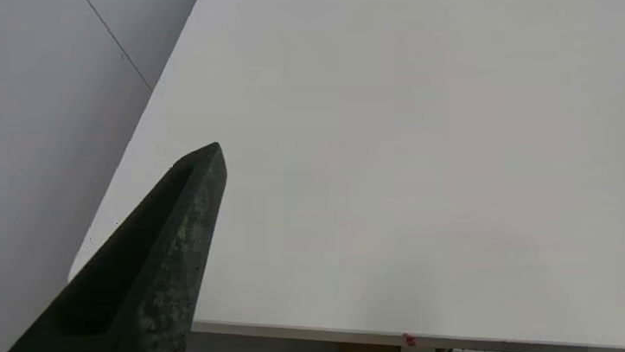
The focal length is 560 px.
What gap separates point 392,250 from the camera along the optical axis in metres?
0.298

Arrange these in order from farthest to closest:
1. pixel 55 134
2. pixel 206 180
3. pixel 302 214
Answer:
1. pixel 55 134
2. pixel 302 214
3. pixel 206 180

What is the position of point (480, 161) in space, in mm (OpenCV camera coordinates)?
(99, -9, 317)

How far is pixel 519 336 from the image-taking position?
0.252m

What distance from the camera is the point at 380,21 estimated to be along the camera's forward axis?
0.413 m

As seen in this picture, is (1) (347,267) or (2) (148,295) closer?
(2) (148,295)

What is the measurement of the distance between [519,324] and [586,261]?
0.158 ft

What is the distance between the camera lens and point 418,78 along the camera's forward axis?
0.368 m

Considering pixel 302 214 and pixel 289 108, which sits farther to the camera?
pixel 289 108

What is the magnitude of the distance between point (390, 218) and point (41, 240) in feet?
0.750

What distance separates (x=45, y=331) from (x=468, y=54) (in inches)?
13.36

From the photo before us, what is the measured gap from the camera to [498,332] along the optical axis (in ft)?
0.841

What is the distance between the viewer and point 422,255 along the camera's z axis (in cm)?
29.1

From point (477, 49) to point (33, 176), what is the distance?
29.9 cm

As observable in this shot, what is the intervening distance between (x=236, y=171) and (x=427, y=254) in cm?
13.6

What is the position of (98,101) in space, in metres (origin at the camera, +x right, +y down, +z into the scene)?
(-0.149, -0.053, 0.420)

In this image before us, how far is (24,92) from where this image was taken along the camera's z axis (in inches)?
14.42

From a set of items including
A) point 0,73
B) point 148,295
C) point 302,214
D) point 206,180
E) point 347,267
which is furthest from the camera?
point 0,73

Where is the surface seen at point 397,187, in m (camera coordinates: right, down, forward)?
(0.050, 0.007, 0.322)

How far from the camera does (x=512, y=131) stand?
1.057 ft

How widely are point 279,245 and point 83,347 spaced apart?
0.245 meters

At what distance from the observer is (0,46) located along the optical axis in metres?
0.350
